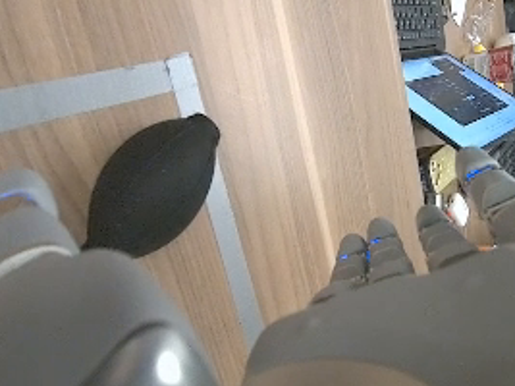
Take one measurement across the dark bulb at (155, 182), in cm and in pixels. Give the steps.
Real span ≈ 5.4 cm
Edges: (100, 173), (207, 192)
Span in the image = √((207 − 100)² + (192 − 173)²) = 109 px
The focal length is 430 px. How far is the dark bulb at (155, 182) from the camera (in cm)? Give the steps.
Distance = focal length × real span ÷ span in the image = 430 × 5.4 ÷ 109 = 21.3 cm
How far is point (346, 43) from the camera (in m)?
0.401
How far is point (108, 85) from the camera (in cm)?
24.4
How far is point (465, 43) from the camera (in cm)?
89.9
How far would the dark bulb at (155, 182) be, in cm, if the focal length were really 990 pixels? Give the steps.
Distance = focal length × real span ÷ span in the image = 990 × 5.4 ÷ 109 = 49.0 cm
